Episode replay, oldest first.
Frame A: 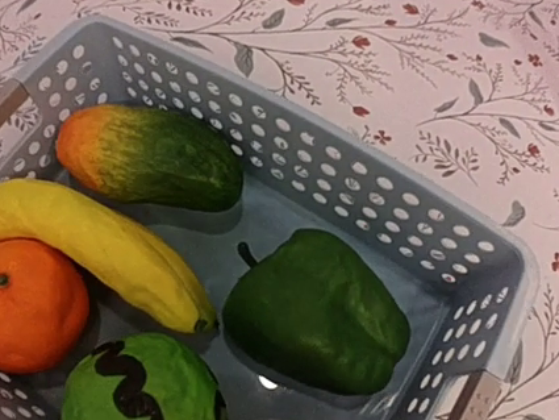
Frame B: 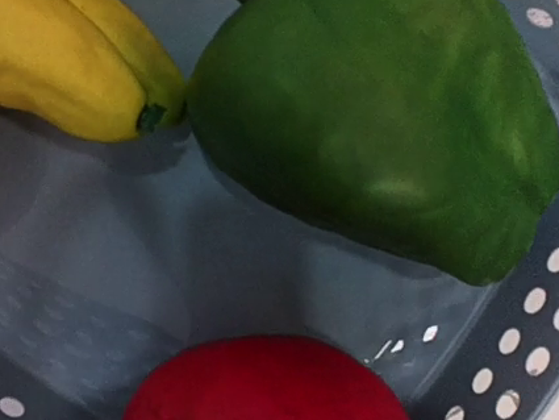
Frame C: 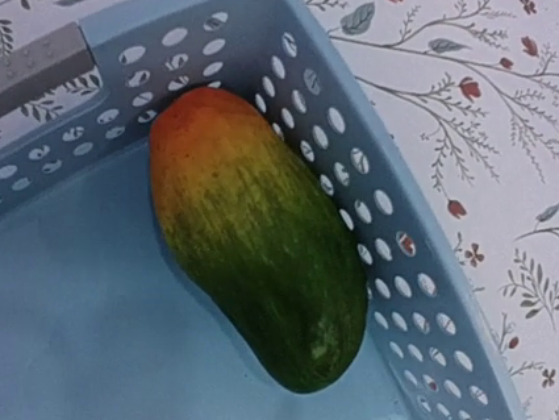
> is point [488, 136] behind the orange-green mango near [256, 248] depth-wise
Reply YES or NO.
YES
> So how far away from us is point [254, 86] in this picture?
178 millimeters
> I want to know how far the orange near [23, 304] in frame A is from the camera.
186 millimeters
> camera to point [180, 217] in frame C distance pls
147 millimeters
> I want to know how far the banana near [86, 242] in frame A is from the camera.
200 millimeters
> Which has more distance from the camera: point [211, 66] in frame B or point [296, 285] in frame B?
Point [296, 285] in frame B
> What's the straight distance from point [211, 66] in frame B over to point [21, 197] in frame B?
98 millimeters
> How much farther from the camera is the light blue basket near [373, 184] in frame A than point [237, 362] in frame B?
125 millimeters
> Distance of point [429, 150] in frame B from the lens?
75 millimeters
